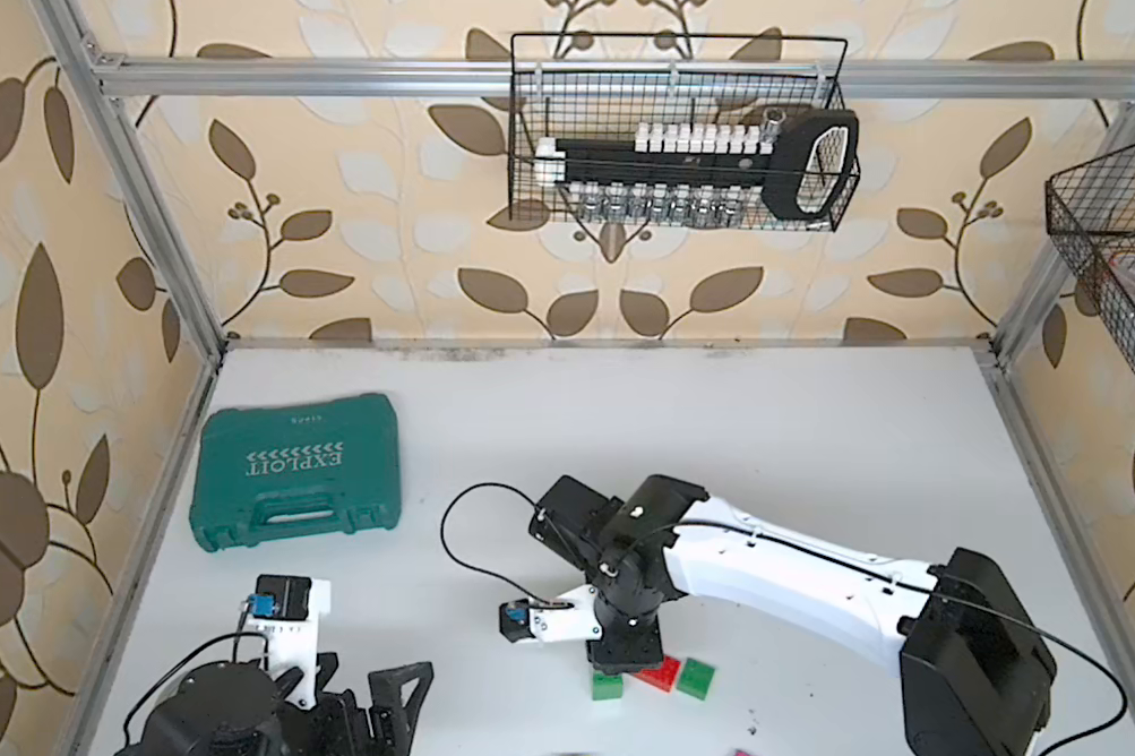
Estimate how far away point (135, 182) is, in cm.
102.6
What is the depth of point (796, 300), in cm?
120.5
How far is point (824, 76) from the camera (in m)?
0.911
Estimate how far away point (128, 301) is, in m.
1.059
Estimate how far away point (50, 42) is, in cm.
88.7
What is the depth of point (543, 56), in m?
0.925
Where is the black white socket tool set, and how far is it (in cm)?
(798, 164), 84.8 cm
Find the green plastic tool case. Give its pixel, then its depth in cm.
(333, 466), 103.4 cm
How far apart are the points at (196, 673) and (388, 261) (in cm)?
75.8
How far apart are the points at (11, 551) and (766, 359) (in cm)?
95.8
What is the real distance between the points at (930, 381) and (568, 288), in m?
0.532
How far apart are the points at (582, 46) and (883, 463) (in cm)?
63.8
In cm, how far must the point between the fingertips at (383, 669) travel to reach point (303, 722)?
11.5
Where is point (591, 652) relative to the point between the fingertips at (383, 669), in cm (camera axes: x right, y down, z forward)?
17.5, 1.0, 8.8
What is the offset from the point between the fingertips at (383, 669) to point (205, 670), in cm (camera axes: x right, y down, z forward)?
-6.5, -5.5, -19.2
